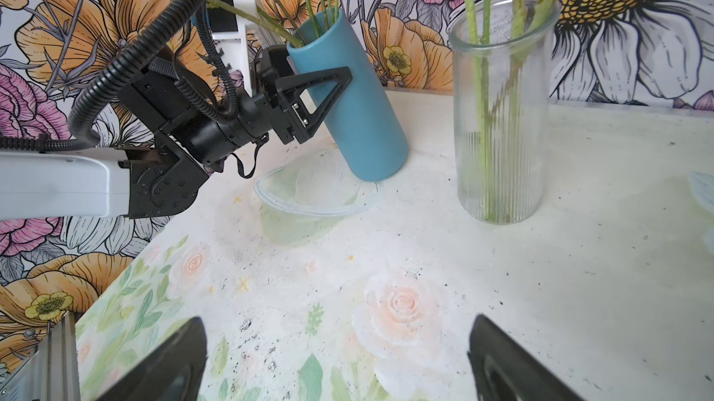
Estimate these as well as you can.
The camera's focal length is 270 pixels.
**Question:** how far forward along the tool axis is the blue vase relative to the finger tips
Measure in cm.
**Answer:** 27.0 cm.

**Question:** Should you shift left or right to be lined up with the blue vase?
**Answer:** Right.

